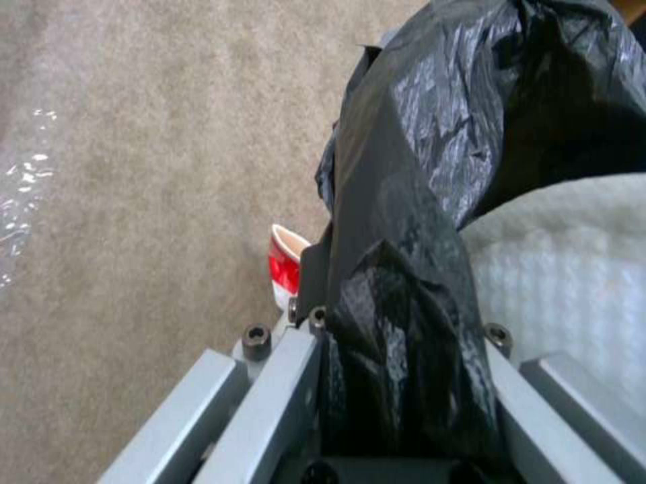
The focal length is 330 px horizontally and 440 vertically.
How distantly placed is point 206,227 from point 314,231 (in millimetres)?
159

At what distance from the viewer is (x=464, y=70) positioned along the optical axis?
0.120 m

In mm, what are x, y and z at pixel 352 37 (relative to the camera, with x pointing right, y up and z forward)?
(62, 326, 704)

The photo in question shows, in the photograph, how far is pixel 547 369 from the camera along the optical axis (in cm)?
8.3

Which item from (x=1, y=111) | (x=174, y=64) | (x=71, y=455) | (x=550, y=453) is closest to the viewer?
(x=550, y=453)

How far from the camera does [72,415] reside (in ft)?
1.017

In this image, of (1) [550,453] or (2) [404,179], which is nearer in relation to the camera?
(1) [550,453]

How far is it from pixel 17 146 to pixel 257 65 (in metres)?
0.333

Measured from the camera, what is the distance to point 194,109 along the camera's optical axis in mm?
473

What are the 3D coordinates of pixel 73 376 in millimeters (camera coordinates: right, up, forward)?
(-247, -101, 319)

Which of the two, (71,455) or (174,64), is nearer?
(71,455)

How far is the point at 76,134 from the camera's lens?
1.276 feet

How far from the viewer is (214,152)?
0.467 metres

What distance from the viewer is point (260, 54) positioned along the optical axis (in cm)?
56.7

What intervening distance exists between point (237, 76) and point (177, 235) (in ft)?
0.764

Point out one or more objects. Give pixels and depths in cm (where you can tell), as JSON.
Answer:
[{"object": "red-white carton", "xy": [286, 265]}, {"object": "glossy black bag", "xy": [418, 202], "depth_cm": 9.4}]

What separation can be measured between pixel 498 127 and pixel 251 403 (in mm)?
111

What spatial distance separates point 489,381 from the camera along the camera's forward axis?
0.078 metres
